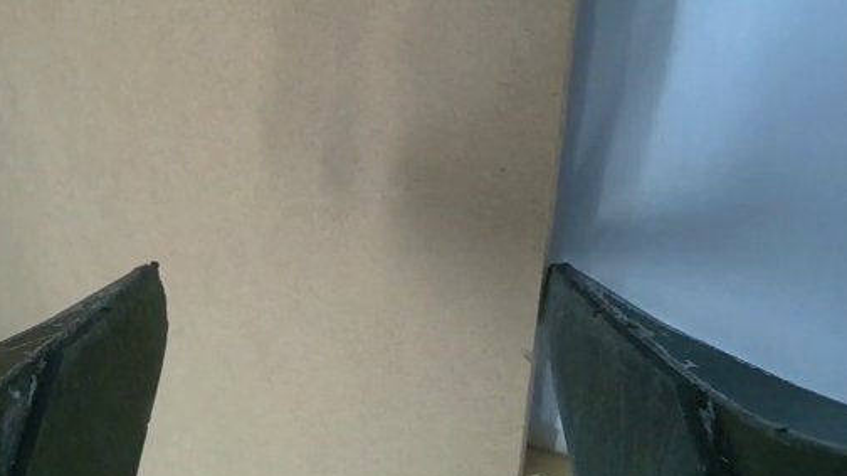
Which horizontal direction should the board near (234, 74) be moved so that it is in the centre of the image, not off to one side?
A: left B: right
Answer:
B
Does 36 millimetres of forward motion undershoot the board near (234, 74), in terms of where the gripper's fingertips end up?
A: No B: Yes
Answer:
B
